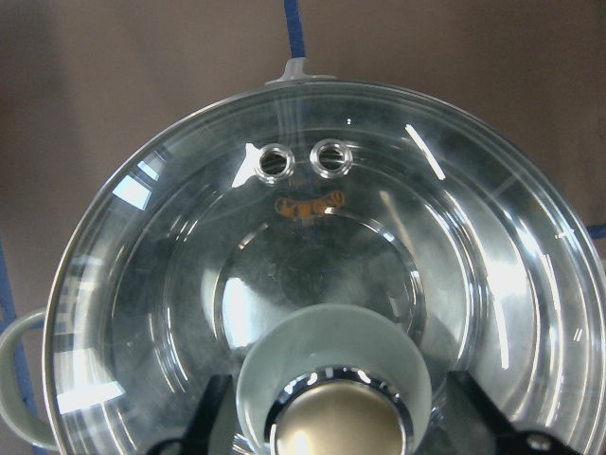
From the point at (214, 39), how far is the point at (346, 397) (centimeters)? Round it.
=> Roughly 26 centimeters
How much deeper does the point at (294, 126) sit in the image than the point at (476, 407) (centimeters)? Round it.
=> Roughly 8 centimeters
Using depth, how far is the point at (476, 407) from the point at (231, 127) (centimeters)? Round it.
=> Roughly 14 centimeters
Determine the additional camera distance of the point at (323, 27) over the point at (231, 127). (Unit: centimeters) Round it.
=> Roughly 11 centimeters
